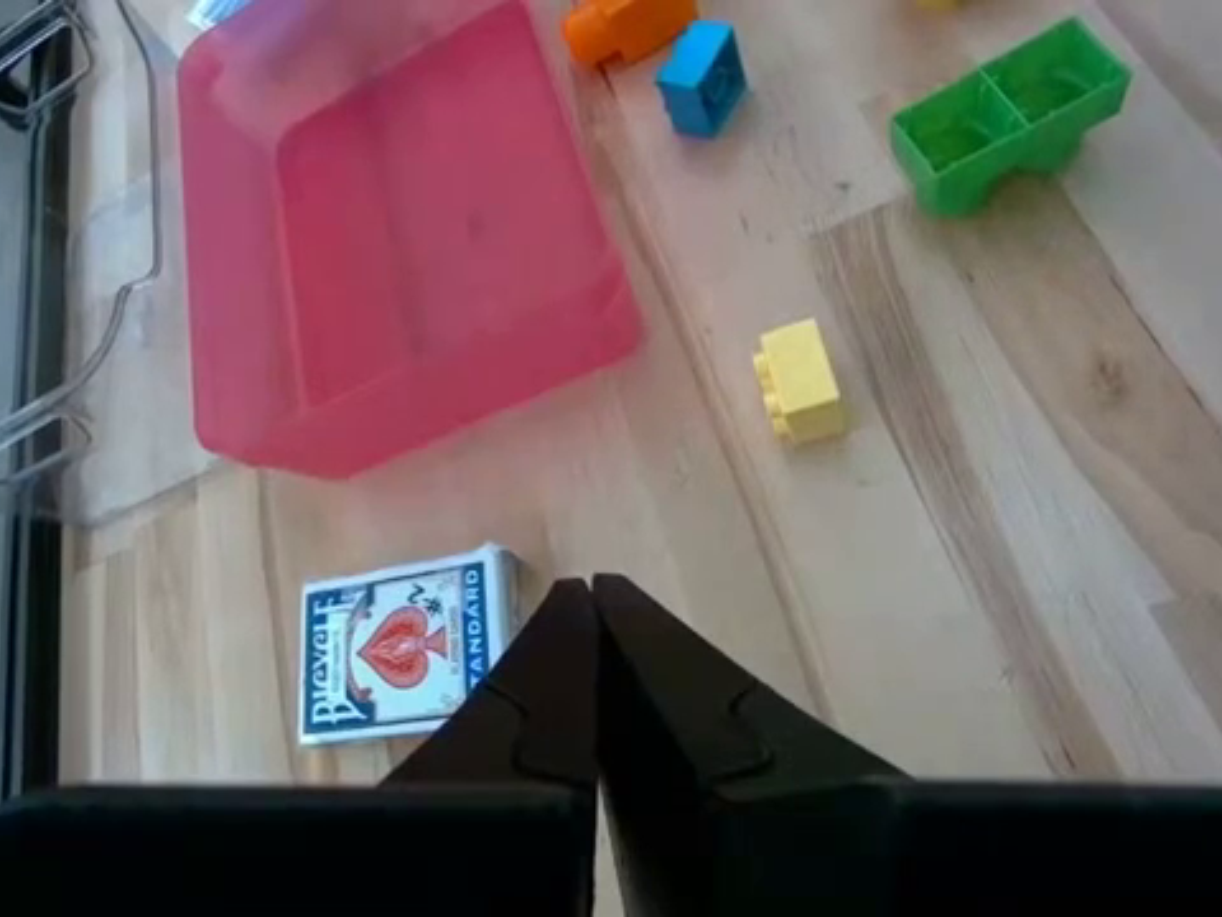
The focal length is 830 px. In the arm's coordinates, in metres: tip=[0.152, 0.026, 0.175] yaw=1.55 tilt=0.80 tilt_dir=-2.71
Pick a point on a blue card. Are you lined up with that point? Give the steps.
Blue card: at (406, 645)
Going straight down, the gripper lands at: (788, 705)
Offset right in the picture ~ -0.139 m
Offset up in the picture ~ 0.025 m
Picture right, in the arm's axes = (cos(yaw), sin(yaw)) = (cos(1.55), sin(1.55)) = (0.021, 1.000)
Picture up, in the arm's axes = (-sin(yaw), cos(yaw)) = (-1.000, 0.021)
Move = offset right * picture right + offset up * picture up = -0.139 * (0.021, 1.000) + 0.025 * (-1.000, 0.021) = (-0.028, -0.138) m
Goal = tip + move = (0.152, 0.026) + (-0.028, -0.138) = (0.124, -0.112) m
Length of the move = sqrt((-0.028)**2 + (-0.138)**2) = 0.141 m
Lined up (within 0.02 m)? 0.141 >= 0.02, so no
